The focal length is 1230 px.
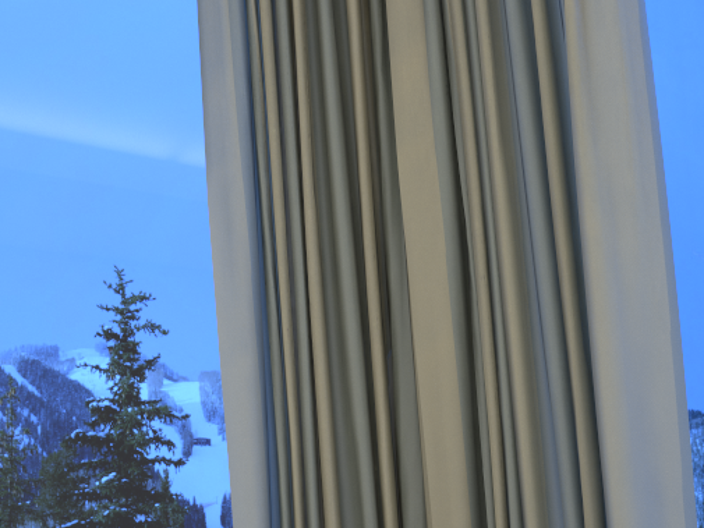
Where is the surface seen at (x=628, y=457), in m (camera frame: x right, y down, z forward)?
(0.28, 0.20, 1.27)

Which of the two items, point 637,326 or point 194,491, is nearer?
point 637,326

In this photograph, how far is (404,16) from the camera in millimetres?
1548

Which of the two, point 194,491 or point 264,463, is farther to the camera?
point 194,491

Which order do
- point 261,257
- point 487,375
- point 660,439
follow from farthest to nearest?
point 261,257 > point 487,375 > point 660,439

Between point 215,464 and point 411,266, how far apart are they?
38cm

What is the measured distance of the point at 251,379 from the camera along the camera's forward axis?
150cm

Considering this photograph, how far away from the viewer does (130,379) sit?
163cm

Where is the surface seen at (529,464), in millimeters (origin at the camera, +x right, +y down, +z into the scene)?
(195, 223, 1371)

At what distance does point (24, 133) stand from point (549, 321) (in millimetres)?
781

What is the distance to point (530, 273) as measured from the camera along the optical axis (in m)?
1.43

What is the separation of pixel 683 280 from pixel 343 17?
22.0 inches

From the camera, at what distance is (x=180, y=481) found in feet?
5.27

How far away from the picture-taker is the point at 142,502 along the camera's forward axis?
1.60 meters

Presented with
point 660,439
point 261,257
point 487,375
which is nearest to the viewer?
point 660,439

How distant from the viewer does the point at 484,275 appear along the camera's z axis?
1.45m

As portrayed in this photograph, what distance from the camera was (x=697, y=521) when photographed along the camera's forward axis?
1.36m

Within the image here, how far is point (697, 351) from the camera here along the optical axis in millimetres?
1381

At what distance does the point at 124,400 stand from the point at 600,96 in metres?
0.72

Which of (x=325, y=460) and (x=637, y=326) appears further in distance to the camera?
(x=325, y=460)

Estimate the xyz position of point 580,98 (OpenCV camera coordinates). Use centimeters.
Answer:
(24, -18, 135)

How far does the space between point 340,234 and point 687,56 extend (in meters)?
0.45

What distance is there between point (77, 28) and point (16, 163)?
0.21 m
